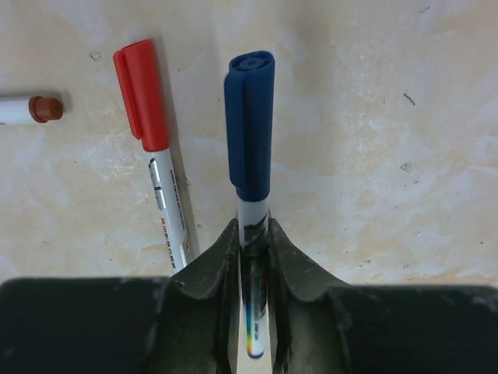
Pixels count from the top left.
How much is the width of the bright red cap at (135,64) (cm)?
1.4 centimeters
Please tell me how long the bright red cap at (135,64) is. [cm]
4.0 centimeters
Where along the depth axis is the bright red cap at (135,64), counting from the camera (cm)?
11.0 centimeters
